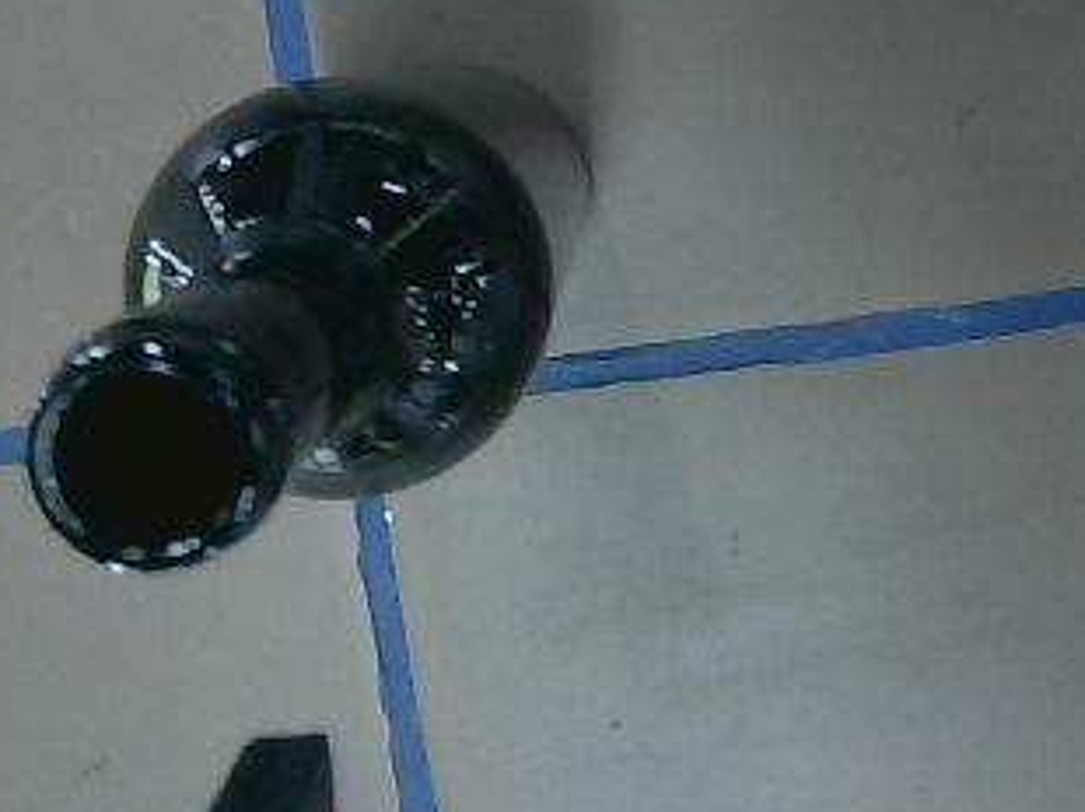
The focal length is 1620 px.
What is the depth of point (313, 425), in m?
0.198
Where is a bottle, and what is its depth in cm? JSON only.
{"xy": [344, 243], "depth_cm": 24.5}
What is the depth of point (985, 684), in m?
0.439
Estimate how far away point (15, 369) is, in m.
0.430
